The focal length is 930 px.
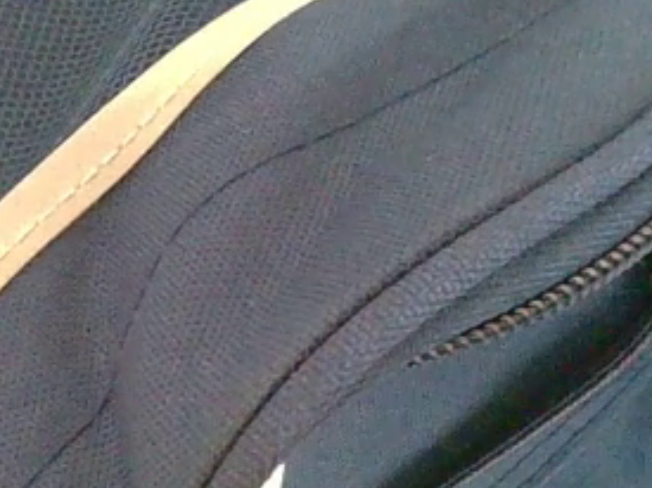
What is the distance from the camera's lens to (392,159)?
10.5 cm

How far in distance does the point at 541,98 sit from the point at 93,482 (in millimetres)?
70

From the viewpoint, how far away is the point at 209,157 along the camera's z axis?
0.378 ft

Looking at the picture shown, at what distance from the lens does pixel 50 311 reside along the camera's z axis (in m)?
0.12

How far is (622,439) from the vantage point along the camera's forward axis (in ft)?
0.65

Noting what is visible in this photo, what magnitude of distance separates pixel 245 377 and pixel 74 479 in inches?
1.51

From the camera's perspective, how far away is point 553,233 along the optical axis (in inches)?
3.89

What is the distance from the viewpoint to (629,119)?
0.341ft

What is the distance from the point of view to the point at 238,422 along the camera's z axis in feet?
0.29

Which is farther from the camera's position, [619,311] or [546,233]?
[619,311]

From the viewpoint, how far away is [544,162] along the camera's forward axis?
100 millimetres

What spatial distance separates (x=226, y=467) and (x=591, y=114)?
0.05m

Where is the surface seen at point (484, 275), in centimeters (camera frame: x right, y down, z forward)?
(1.5, 0.3, 9.4)

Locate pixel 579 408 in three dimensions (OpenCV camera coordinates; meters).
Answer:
(0.048, 0.032, 0.185)

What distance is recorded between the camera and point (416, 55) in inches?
4.51

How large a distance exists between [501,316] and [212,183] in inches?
1.46

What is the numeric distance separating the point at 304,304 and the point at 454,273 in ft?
0.05

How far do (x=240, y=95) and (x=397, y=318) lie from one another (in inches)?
1.62

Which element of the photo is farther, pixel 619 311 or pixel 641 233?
pixel 619 311

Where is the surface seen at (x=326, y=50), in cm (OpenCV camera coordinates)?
(0.0, -2.3, 11.6)

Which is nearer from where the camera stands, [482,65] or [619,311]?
[482,65]
